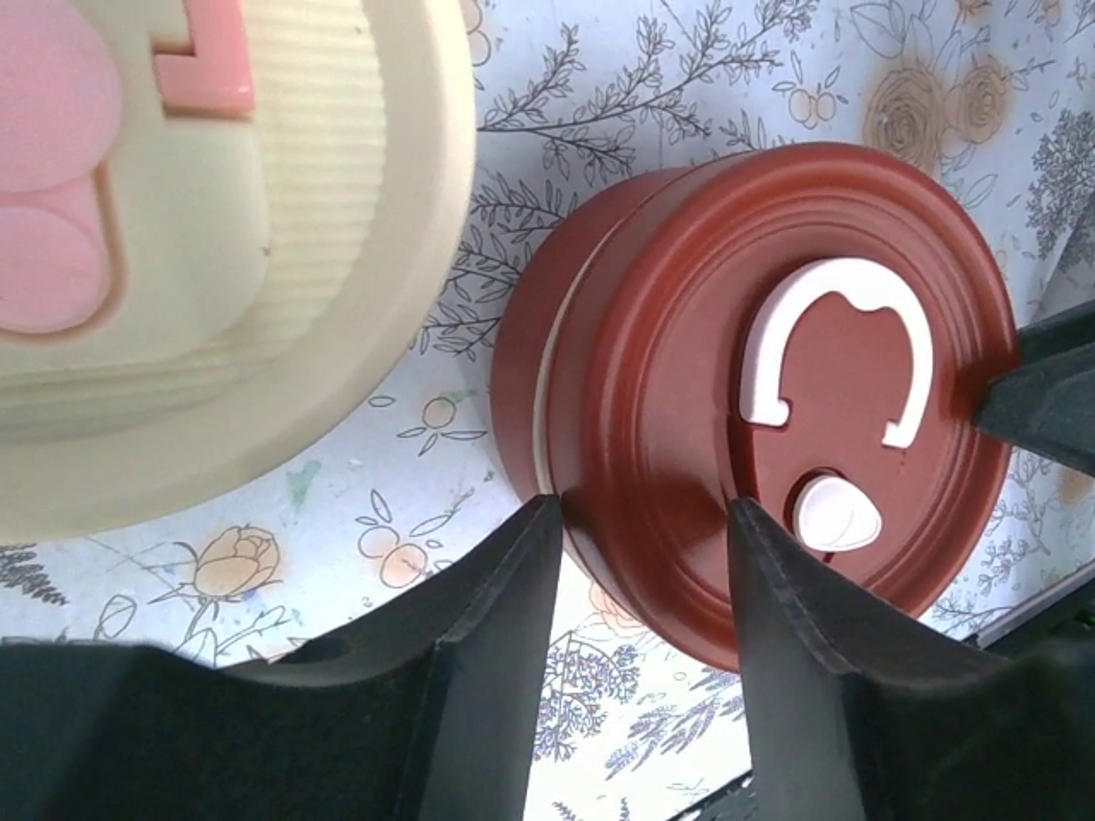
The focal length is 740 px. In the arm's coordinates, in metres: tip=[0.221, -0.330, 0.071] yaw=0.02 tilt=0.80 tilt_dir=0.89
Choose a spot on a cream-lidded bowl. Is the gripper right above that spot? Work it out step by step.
Cream-lidded bowl: at (262, 200)
Where the gripper would land: (646, 511)
Gap right in the picture: about -0.062 m
Gap up in the picture: about 0.061 m
Picture right, in the arm's axes = (cos(yaw), sin(yaw)) = (cos(0.02), sin(0.02)) = (1.000, 0.020)
Picture up, in the arm's axes = (-sin(yaw), cos(yaw)) = (-0.020, 1.000)
Move = gap right * picture right + gap up * picture up = -0.062 * (1.000, 0.020) + 0.061 * (-0.020, 1.000) = (-0.063, 0.060) m
Goal = tip + move = (0.221, -0.330) + (-0.063, 0.060) = (0.158, -0.270) m
Distance to move = sqrt((-0.063)^2 + 0.060^2) = 0.087 m
Lined up (within 0.02 m)? 0.087 >= 0.02, so no
